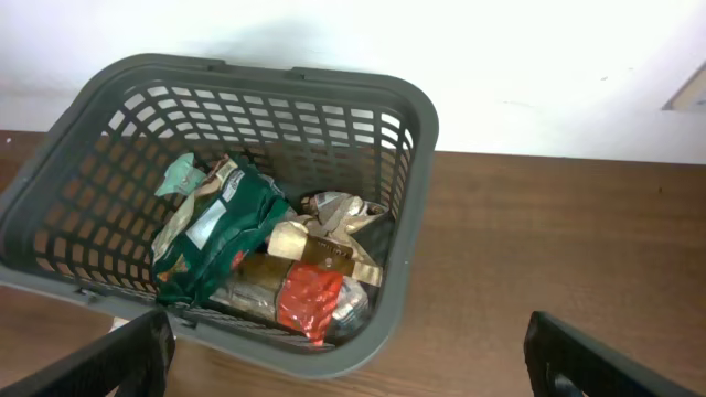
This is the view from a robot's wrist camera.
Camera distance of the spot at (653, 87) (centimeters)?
about 47.7 centimeters
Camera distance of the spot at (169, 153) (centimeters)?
about 55.9 centimeters
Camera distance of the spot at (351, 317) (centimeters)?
about 45.8 centimeters
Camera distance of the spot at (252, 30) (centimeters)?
about 48.9 centimeters
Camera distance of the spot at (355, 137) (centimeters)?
about 47.8 centimeters
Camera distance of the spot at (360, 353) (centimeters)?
about 26.5 centimeters
